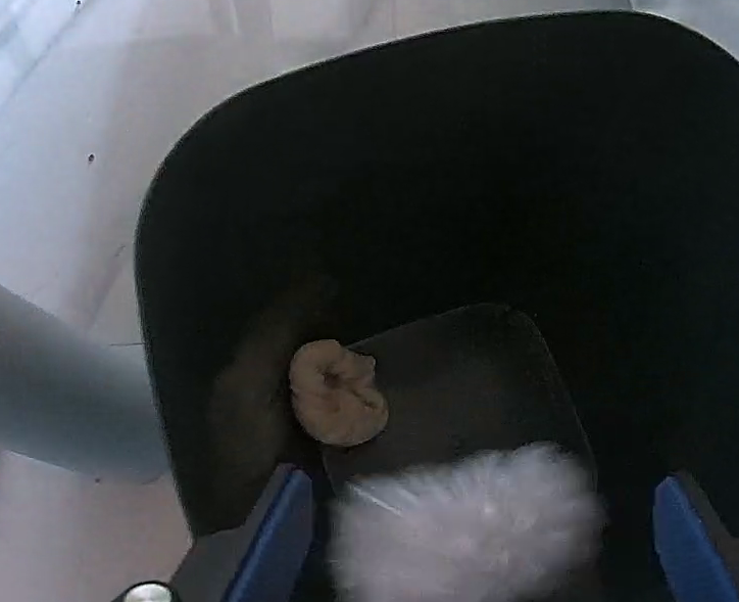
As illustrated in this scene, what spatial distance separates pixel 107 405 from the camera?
0.31 meters

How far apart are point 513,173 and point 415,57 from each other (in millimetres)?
107

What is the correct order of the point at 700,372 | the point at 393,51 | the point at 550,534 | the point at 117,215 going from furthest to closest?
1. the point at 117,215
2. the point at 550,534
3. the point at 700,372
4. the point at 393,51

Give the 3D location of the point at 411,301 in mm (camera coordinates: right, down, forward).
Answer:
(27, 0, 405)

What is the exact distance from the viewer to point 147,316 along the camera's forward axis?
0.531 feet

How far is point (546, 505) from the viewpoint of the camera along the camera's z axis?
0.38m

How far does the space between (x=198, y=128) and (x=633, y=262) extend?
22.7cm

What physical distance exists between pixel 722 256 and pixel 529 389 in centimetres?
20.2

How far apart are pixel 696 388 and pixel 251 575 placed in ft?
0.87

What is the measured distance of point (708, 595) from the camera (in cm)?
7.1

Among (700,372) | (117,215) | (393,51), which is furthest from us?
(117,215)

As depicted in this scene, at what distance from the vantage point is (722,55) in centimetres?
18.7

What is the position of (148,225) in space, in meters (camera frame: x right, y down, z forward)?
(-0.063, -0.021, 0.169)

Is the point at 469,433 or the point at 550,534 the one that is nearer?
the point at 550,534

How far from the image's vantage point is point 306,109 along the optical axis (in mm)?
192

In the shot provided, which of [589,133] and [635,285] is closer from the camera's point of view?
[589,133]

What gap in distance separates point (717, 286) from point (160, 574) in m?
0.38

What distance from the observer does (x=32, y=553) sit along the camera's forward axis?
0.39 meters

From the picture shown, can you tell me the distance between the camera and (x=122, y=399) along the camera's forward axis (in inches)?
12.81

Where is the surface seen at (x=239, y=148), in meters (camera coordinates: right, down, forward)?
(-0.041, -0.047, 0.189)

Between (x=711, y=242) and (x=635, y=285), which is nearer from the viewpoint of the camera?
(x=711, y=242)

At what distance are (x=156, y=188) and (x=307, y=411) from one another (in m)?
0.23

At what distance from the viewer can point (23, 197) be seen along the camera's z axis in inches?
18.81
